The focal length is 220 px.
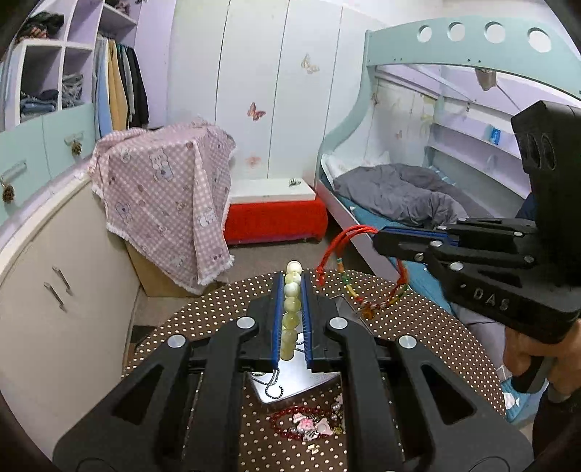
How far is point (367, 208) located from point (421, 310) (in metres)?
0.967

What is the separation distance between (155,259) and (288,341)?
3.272 feet

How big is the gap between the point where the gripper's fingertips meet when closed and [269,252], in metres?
1.392

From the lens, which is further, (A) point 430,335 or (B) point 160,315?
(B) point 160,315

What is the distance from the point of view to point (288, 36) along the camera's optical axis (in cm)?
111.0

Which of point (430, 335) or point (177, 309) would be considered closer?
point (430, 335)

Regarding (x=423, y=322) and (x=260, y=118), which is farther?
(x=260, y=118)

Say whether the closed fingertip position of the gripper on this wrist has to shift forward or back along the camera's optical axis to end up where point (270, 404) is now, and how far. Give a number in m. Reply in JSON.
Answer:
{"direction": "forward", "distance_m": 0.054}

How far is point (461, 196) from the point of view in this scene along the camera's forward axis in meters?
1.145

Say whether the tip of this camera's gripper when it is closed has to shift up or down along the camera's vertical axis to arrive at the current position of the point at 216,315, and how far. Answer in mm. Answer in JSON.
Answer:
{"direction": "down", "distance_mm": 99}

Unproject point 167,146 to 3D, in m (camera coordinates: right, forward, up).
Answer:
(-0.459, 0.703, 0.290)

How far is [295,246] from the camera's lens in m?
1.595

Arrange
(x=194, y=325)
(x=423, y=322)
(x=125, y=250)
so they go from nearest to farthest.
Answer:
(x=194, y=325)
(x=423, y=322)
(x=125, y=250)

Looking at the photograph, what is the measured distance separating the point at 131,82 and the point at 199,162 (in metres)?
0.759

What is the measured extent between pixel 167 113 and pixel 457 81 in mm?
2337

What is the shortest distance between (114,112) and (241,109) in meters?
0.840

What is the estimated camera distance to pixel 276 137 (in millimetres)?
1499

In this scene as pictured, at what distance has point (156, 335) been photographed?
246 millimetres

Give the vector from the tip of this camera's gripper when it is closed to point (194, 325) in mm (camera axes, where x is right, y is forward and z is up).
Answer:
(-138, 145, -110)

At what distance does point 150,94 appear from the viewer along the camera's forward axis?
101.7 centimetres

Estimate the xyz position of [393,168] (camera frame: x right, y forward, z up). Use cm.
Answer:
(72.6, 146.1, 40.4)

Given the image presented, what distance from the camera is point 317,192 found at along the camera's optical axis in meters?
1.702

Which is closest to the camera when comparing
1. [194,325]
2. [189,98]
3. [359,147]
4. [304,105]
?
[194,325]

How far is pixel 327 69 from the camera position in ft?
4.254

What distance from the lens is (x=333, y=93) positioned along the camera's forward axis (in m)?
1.406

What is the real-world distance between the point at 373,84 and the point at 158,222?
1694 millimetres

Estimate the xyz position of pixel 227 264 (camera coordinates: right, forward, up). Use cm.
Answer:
(-27.8, 93.7, -17.3)
